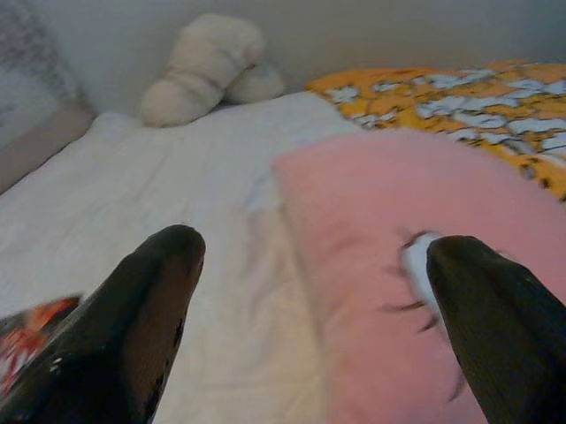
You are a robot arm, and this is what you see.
Measured in 3D, the distance from the point at (490, 101) to the pillow @ (398, 265) is 71.6 centimetres.
The pillow @ (398, 265) is at a depth of 22.2 centimetres.
In camera coordinates, the point at (490, 101) has a depth of 77.0 centimetres.
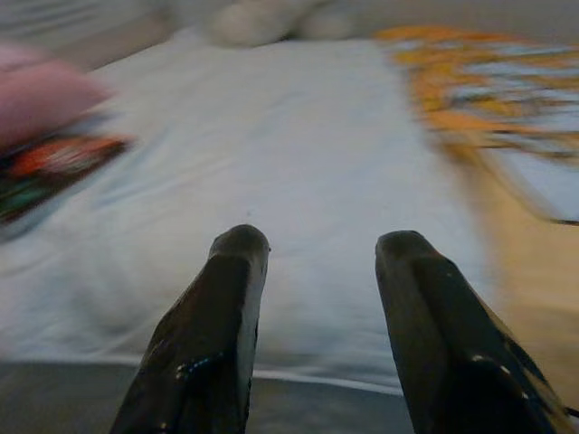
Measured in 3D, the distance from the point at (196, 214) to the white sheet @ (272, 154) is 16.5 centimetres.
The white sheet @ (272, 154) is at a depth of 52.8 centimetres.
In camera coordinates, the point at (278, 61) has a depth of 96.1 centimetres.
